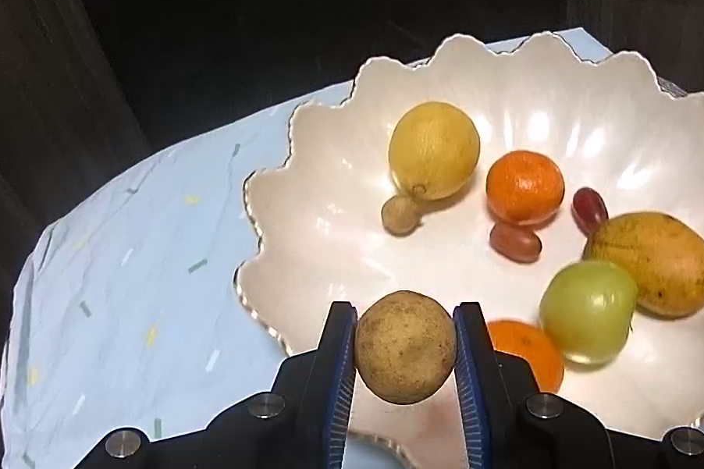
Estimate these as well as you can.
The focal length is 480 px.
width check, the lemon at <432, 151> vs 2.3 centimetres: is it wider
Reply YES or NO.
YES
Pick the nearer of the round brown speckled fruit at <405, 349> and the worktop at <122, 288>.
the round brown speckled fruit
Which one is closer to the lens, the mango at <659, 262> or the white scalloped bowl at <667, 108>, in this image?
the mango
If I'm looking through this camera, how far away is the green fruit at <587, 311>? Round it. Say it as you would aloud.
nineteen centimetres
